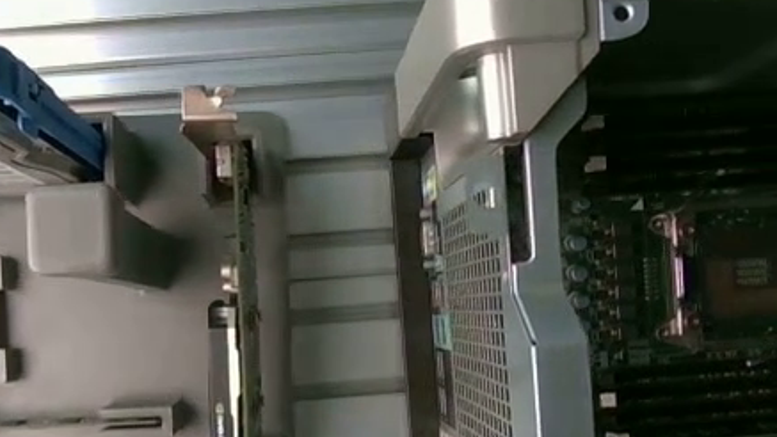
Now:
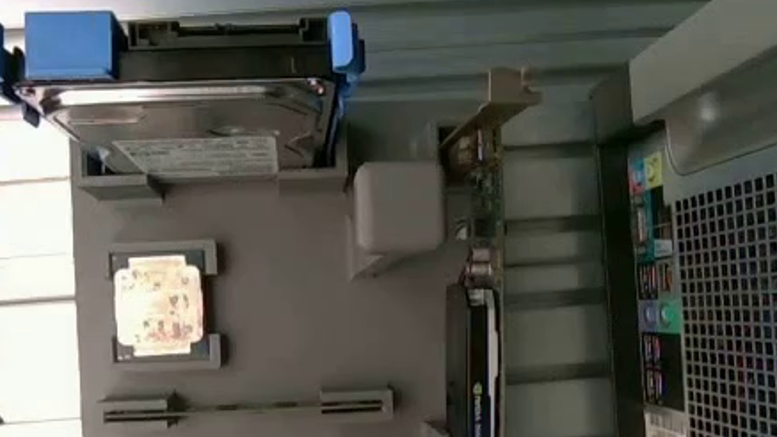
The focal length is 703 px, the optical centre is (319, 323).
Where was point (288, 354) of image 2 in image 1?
[83, 369]
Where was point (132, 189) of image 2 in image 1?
out of view
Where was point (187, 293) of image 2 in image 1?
out of view
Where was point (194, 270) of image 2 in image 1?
out of view
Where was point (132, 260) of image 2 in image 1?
out of view
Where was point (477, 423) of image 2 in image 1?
out of view
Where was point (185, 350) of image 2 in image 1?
out of view
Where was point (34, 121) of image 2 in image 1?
out of view
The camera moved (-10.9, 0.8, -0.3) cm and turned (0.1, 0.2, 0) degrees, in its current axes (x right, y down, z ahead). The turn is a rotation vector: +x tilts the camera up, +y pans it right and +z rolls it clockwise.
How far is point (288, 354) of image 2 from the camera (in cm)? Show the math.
Match in image 1: (83, 369)
Lens distortion: small
Without the rotation = (83, 369) rotated by (-0.1, -0.2, 0) degrees = (80, 370)
Shift in x = 80 - 288 = -208 px
Pixels from centre = 80 - 319 = -239 px
Depth = (focal length * move right - pixels from centre * move ahead) / shift = (703 * (-10.9) - (-239) * (-0.3)) / (-208) = (-7662.7 - 71.7) / (-208) = -7734.4 / (-208) = 37.2 cm
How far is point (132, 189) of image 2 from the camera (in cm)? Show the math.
Match in image 1: out of view, so can't triangulate
Depth by eye: about 33.4 cm
